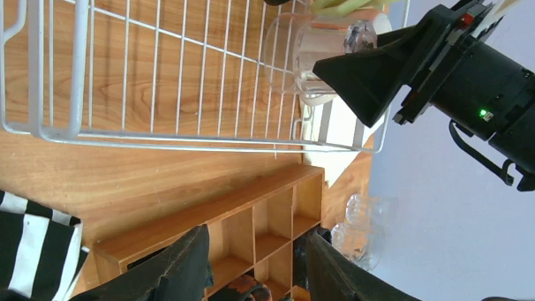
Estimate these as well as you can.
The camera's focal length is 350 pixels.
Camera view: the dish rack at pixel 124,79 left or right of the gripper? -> For alignment with the dish rack at pixel 124,79, the direction of travel is left.
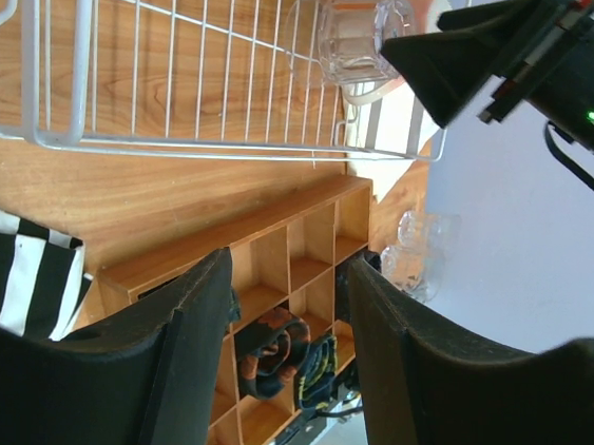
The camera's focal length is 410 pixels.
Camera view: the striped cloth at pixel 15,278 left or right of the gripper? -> For alignment with the striped cloth at pixel 15,278, the direction of travel is left.
